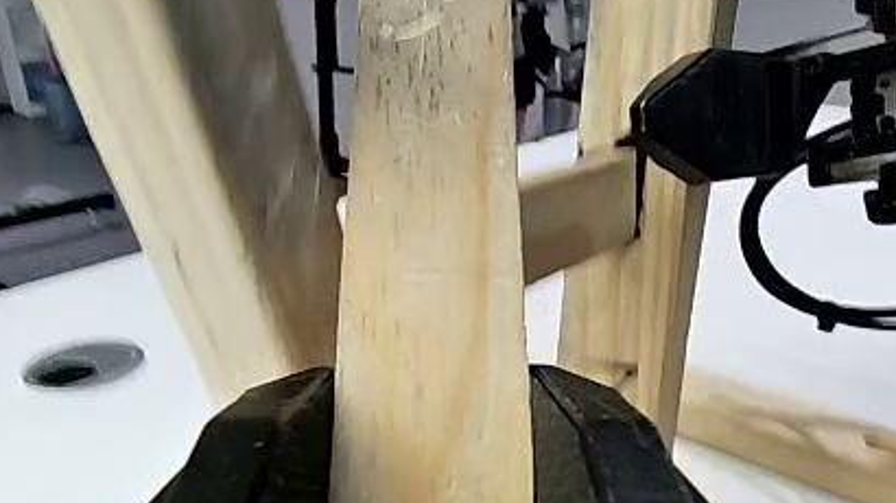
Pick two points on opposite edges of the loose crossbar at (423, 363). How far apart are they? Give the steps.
True span: about 2.7 cm
Endpoints: (337, 363), (525, 363)
Apparent span = 525 - 337 = 188 px
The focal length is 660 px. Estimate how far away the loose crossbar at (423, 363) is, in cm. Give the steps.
Distance = focal length * true span / apparent span = 660 * 2.7 / 188 = 9.5 cm
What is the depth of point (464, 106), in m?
0.11
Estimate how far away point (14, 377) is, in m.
0.35
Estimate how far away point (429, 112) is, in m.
0.11
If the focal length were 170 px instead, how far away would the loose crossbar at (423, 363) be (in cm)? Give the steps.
Distance = focal length * true span / apparent span = 170 * 2.7 / 188 = 2.4 cm
